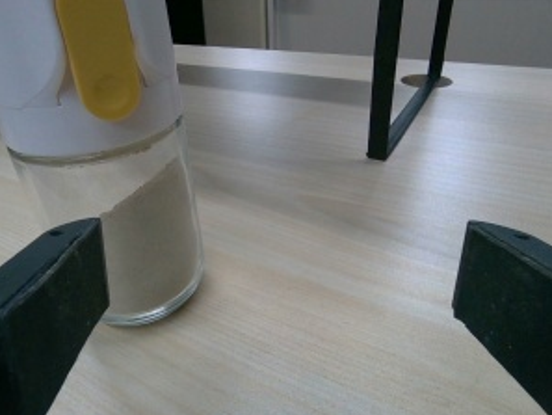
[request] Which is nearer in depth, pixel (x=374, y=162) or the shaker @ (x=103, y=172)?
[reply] shaker @ (x=103, y=172)
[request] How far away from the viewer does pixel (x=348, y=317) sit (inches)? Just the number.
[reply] 7
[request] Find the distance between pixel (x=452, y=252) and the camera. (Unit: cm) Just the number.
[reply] 21
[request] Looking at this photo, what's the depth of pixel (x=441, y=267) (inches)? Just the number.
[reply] 8
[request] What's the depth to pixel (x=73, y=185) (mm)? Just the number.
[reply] 119
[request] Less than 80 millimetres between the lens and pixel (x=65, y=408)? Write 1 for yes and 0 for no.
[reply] 0
